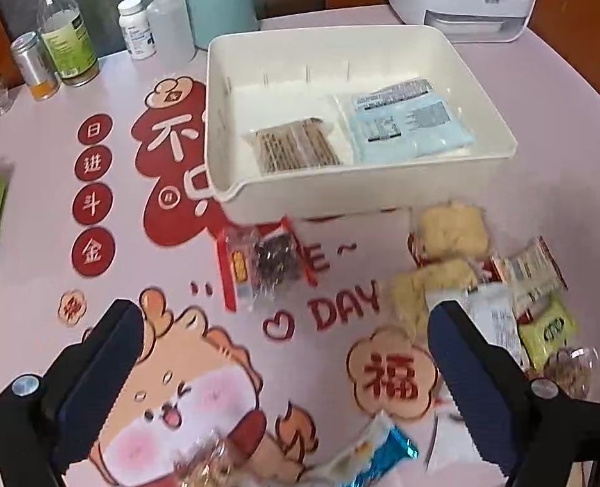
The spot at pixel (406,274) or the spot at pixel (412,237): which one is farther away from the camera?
spot at pixel (412,237)

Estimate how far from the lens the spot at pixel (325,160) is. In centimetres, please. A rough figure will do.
40

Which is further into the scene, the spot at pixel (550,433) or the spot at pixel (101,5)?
spot at pixel (101,5)

